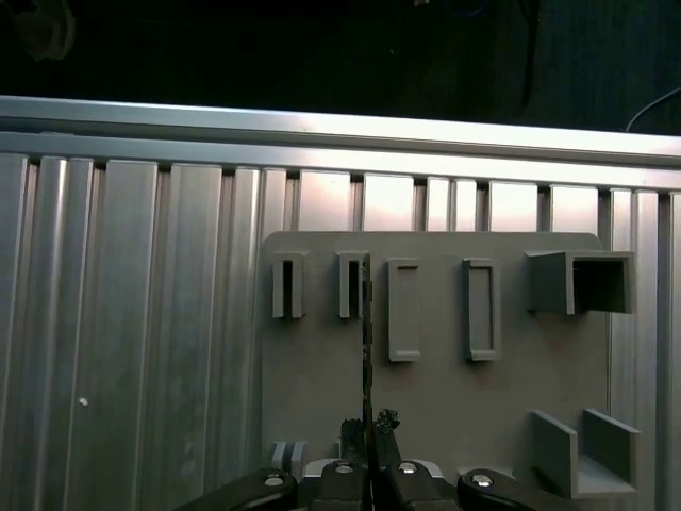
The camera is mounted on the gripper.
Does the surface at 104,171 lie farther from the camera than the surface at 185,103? no
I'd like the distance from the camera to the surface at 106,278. 25.1 cm
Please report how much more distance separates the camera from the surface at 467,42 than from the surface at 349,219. 84.8 cm
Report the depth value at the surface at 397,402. 24.9 cm
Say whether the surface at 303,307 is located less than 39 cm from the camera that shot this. yes
